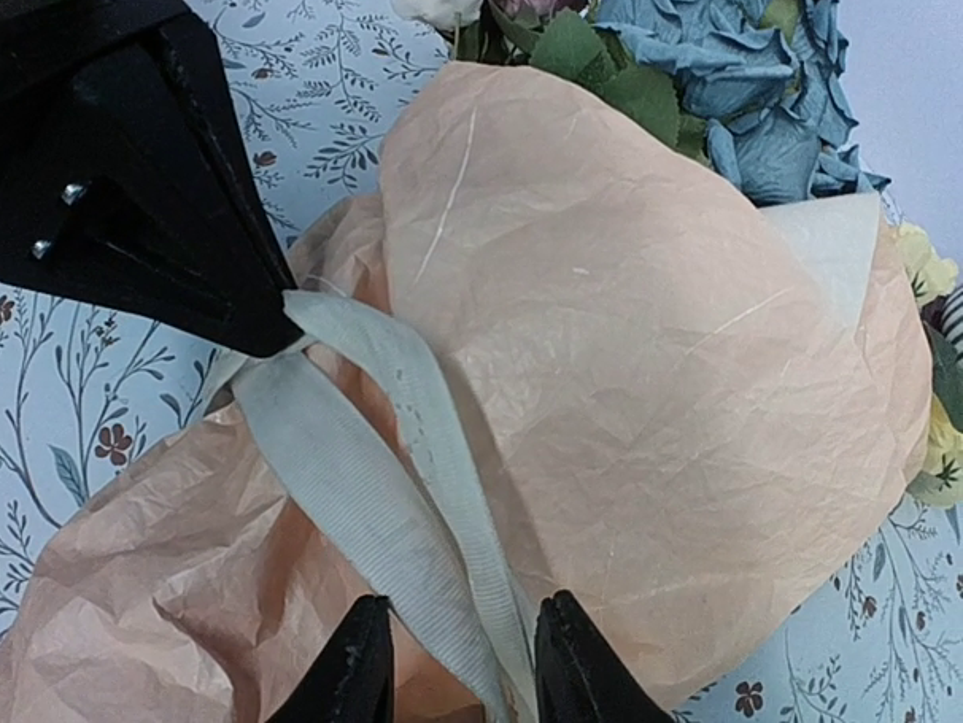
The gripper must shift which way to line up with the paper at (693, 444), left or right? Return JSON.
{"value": "right"}
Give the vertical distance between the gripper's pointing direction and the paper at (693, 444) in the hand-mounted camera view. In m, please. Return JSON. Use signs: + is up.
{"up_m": 0.014}
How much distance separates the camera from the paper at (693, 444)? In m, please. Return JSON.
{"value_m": 0.118}
